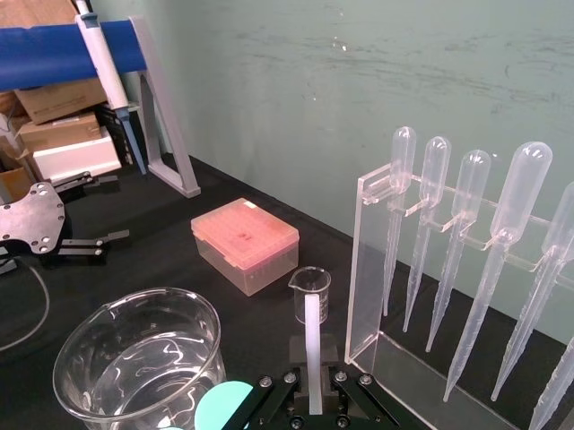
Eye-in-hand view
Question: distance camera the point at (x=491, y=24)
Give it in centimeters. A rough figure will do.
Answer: 49 cm

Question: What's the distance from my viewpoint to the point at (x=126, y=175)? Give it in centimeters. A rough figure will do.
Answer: 70 cm

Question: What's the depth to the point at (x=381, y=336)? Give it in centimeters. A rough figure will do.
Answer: 34 cm

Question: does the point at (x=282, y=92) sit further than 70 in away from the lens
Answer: No

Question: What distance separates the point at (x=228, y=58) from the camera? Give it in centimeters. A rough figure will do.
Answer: 98 cm

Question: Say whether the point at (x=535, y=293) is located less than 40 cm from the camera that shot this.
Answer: Yes

